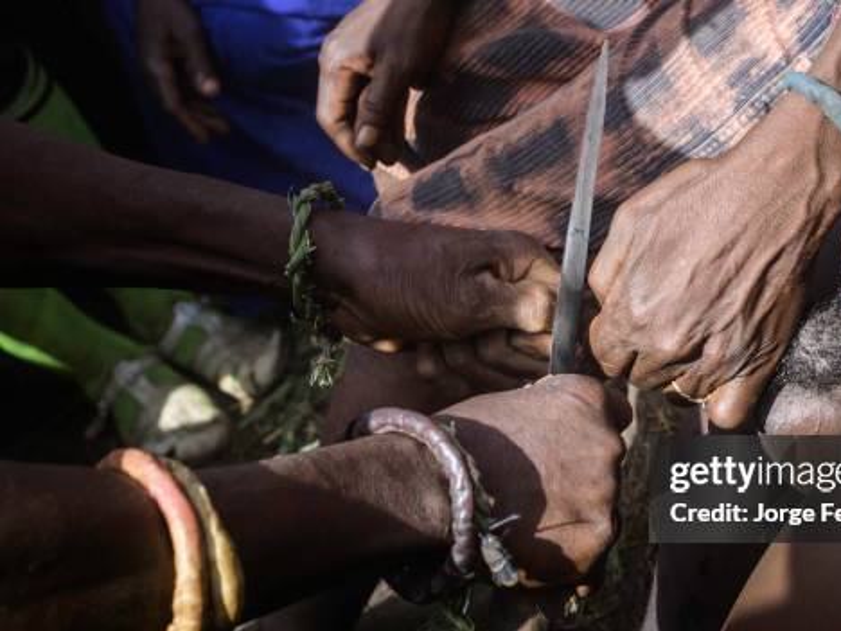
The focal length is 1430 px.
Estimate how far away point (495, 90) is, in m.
0.771
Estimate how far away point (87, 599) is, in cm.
48.1
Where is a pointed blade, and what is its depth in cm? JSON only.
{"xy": [579, 236], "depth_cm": 64.4}
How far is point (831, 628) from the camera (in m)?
0.613
